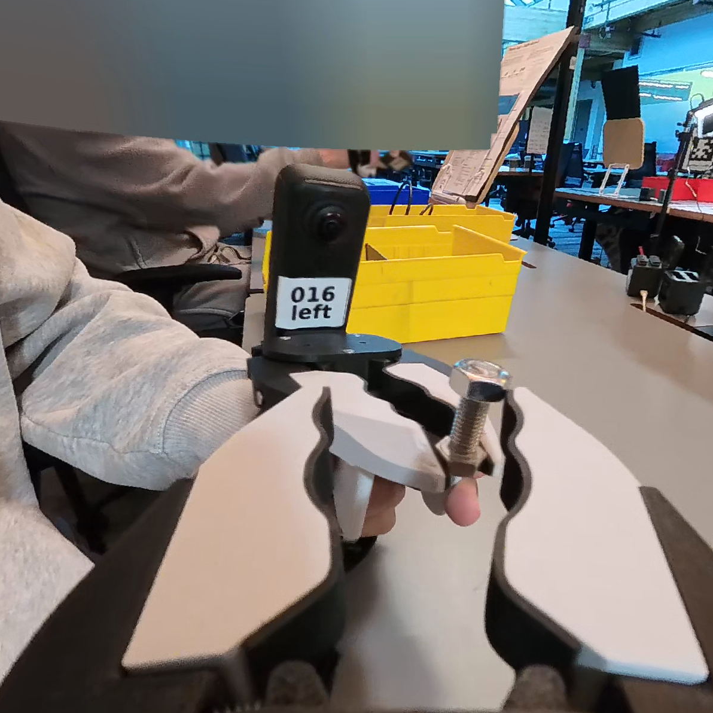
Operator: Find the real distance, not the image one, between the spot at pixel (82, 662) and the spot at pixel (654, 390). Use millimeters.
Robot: It comes to 521 mm.
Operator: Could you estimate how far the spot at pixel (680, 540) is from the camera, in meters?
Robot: The camera is 0.071 m from the spot at pixel (680, 540).
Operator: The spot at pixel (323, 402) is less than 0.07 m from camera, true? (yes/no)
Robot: no
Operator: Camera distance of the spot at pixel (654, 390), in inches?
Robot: It's 17.9 in away.
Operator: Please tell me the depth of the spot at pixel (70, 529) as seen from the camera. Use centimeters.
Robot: 115.0 cm.
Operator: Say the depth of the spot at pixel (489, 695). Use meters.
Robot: Estimated at 0.189 m.
